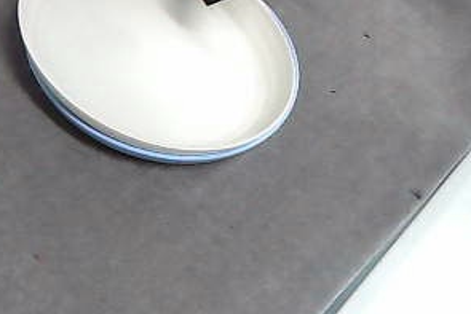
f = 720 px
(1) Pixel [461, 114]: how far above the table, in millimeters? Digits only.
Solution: 0
